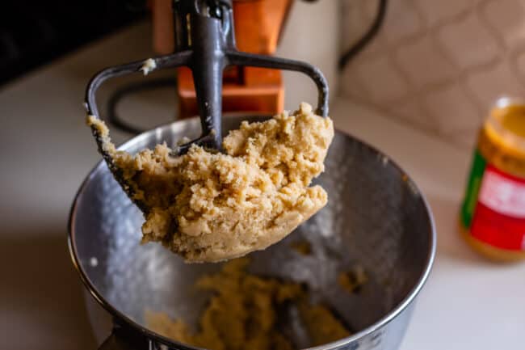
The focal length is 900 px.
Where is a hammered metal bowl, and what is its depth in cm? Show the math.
Location: (337, 242)
Opposite edges: (72, 255), (434, 242)
Span in the image = √((434 − 72)² + (255 − 242)²) = 362 px
True span ≈ 22.0 cm
Distance from the camera = focal length × true span ÷ span in the image = 900 × 22.0 ÷ 362 = 54.7 cm
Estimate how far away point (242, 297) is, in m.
0.591
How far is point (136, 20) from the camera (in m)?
0.777
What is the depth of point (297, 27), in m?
0.607
